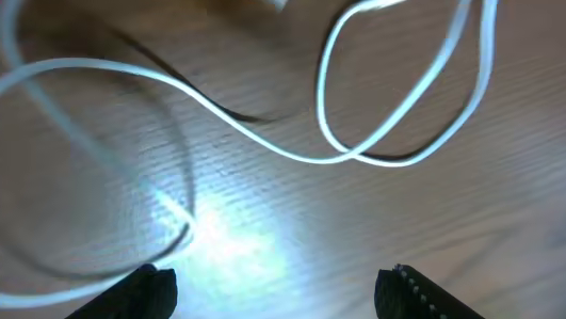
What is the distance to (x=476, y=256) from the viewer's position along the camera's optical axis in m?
0.251

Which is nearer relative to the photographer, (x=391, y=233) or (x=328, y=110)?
(x=328, y=110)

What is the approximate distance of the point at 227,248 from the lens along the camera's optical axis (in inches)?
7.28

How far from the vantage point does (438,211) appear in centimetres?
22.4

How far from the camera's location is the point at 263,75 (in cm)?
16.0

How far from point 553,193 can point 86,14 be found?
310 mm

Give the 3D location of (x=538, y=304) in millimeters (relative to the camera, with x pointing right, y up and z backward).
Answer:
(222, -126, -299)

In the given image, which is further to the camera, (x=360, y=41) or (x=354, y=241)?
(x=354, y=241)

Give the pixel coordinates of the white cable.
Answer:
(106, 68)

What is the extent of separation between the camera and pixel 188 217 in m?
0.172

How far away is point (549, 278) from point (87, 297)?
345 millimetres

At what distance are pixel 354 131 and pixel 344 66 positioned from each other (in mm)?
35

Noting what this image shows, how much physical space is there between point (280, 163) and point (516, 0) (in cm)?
15.5

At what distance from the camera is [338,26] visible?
6.40 inches

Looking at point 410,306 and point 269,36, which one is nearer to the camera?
point 410,306

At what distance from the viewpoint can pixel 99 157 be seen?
0.150 metres

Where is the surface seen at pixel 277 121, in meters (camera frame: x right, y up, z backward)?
(-0.003, 0.019, -0.170)

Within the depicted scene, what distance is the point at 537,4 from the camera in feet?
0.634
